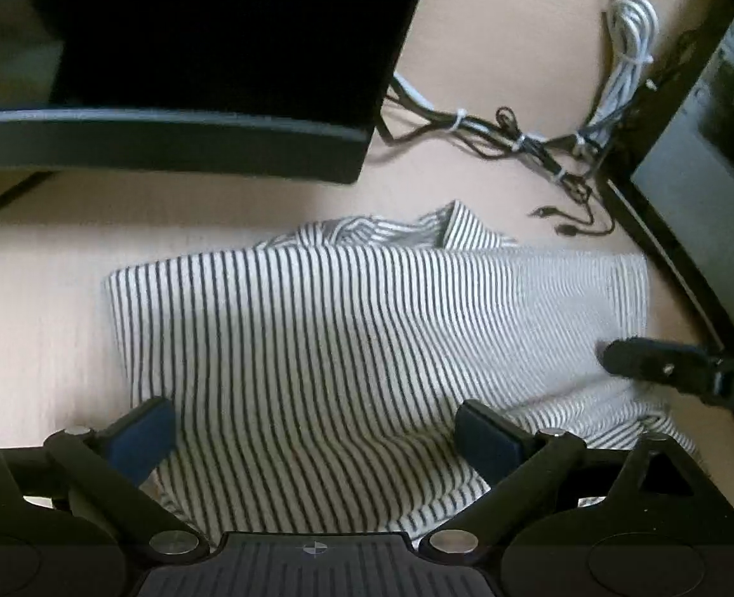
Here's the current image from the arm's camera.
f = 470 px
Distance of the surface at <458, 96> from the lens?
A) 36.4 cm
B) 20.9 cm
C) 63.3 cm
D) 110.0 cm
A
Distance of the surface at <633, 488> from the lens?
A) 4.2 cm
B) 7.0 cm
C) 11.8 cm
B
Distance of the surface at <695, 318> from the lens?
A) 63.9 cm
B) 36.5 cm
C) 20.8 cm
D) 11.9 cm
B
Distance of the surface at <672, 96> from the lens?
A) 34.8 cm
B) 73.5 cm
A
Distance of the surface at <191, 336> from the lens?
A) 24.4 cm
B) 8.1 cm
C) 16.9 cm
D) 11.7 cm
C
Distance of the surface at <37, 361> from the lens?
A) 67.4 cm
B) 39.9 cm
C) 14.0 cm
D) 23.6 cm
C
